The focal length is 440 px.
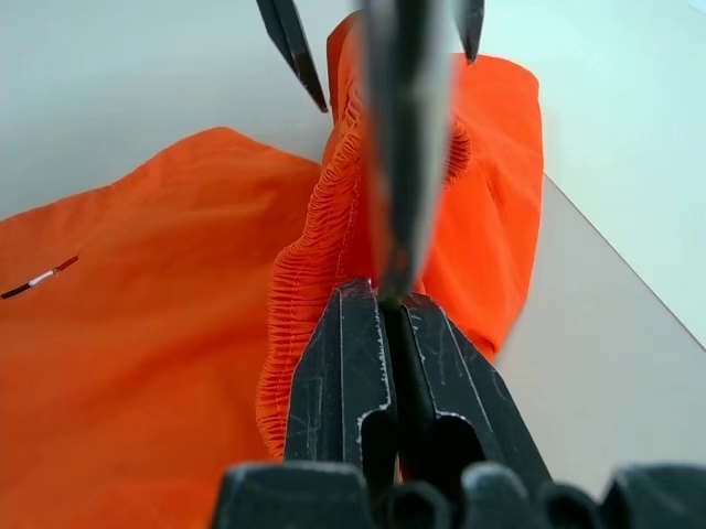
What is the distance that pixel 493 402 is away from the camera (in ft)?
0.20

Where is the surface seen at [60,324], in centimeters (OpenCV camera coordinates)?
(-12.7, 2.7, 19.1)

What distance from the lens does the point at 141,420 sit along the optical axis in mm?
169

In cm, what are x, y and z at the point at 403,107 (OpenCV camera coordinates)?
(0.9, -2.5, 6.8)

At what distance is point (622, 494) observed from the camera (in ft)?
0.15

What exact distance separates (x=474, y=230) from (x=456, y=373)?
0.12 metres

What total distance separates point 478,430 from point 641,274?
0.667 ft

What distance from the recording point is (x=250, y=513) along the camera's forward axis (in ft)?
0.15

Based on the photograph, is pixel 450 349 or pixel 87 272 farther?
pixel 87 272

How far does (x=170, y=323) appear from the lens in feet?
0.62

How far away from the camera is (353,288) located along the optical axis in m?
0.08

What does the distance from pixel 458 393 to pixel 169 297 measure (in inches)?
6.65

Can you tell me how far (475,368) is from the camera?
0.07 m

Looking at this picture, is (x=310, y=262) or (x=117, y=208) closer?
(x=310, y=262)

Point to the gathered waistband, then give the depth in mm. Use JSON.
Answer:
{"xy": [313, 255], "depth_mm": 104}

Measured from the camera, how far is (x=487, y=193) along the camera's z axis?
0.19 m

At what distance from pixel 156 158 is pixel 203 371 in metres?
0.13

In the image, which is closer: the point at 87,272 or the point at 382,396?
the point at 382,396
